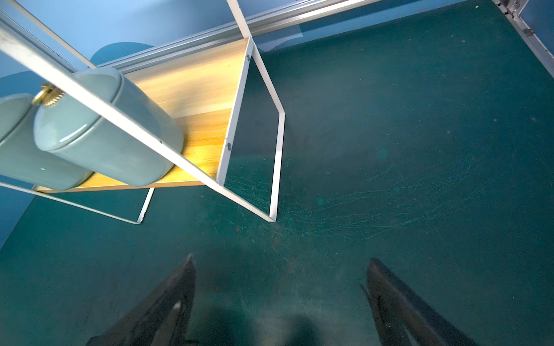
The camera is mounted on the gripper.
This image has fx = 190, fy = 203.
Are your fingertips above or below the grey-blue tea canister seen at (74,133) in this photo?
below
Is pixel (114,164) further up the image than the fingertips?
yes
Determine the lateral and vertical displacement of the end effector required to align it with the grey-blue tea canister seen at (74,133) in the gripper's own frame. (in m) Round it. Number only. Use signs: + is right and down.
(-0.15, -0.04)
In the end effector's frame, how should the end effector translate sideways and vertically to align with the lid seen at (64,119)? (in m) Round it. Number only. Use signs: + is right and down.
(-0.16, -0.05)
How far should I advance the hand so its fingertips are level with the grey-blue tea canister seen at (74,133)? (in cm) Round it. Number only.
7
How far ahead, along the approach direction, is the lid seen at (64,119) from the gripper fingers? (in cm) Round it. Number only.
8
